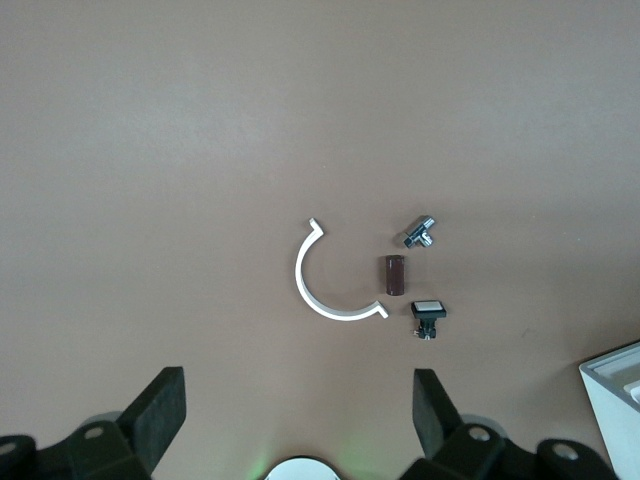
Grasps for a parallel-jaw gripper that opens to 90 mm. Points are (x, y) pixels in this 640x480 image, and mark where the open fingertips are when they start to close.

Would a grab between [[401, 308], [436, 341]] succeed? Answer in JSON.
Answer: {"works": true}

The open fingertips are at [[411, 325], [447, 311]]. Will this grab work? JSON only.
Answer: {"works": true}

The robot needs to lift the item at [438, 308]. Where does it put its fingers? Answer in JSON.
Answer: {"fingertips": [[408, 326], [447, 298]]}

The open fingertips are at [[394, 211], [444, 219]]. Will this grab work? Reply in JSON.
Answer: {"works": false, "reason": "slips"}

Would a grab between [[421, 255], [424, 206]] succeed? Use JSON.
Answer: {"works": true}

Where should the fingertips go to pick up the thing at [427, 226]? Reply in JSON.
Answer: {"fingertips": [[394, 233], [438, 230]]}

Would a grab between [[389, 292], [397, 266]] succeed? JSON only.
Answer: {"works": false, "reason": "finger_hits_object"}

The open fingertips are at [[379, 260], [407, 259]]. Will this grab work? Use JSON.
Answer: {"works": true}

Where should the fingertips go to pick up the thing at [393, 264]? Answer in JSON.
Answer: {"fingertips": [[379, 273], [407, 273]]}

